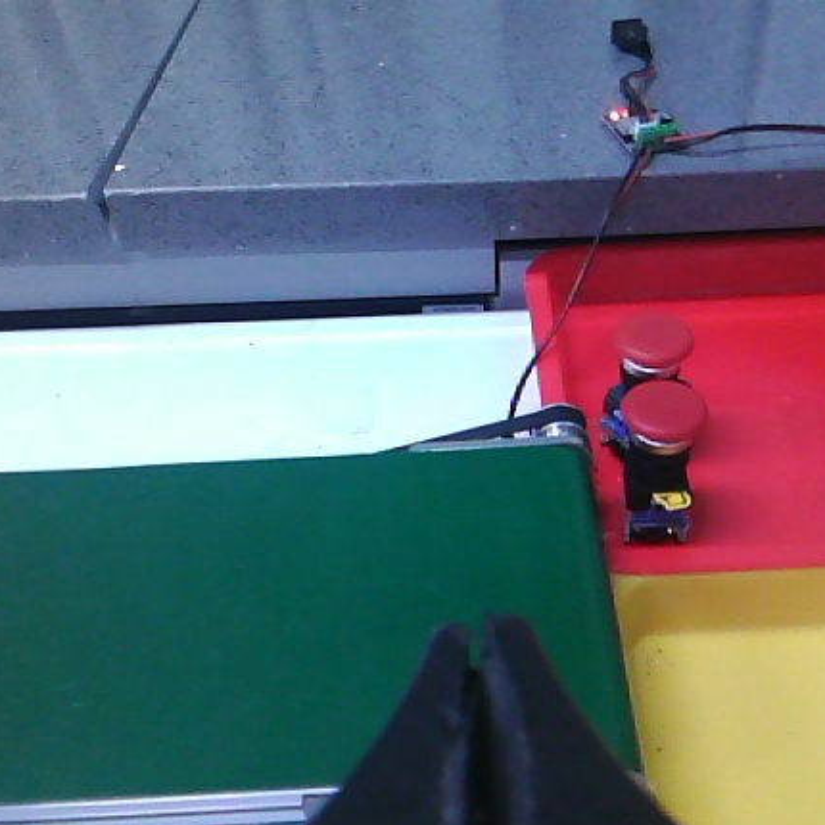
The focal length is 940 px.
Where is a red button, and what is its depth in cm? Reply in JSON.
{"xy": [664, 411], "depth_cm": 41.5}
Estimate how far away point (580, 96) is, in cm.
60.3
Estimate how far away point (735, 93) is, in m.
0.60
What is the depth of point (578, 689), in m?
0.33
